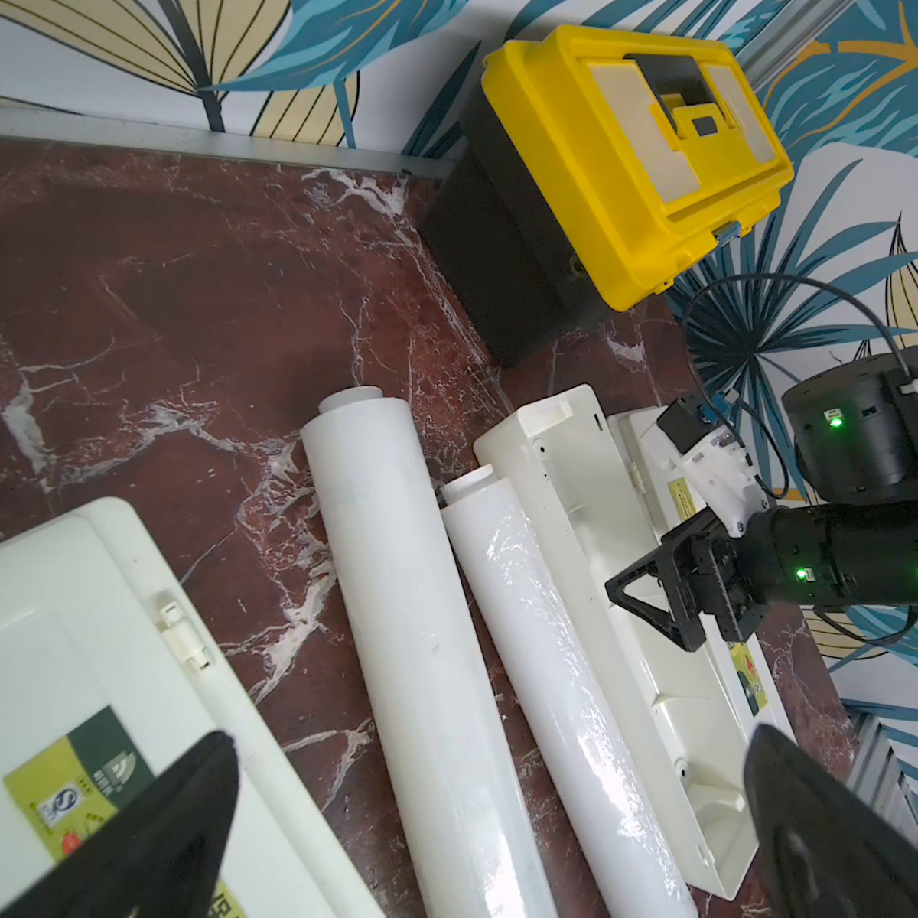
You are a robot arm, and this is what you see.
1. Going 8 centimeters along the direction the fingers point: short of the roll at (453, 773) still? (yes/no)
Yes
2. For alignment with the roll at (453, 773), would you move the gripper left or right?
Left
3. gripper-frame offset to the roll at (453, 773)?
Left by 1.9 centimeters, down by 16.8 centimeters, forward by 10.6 centimeters
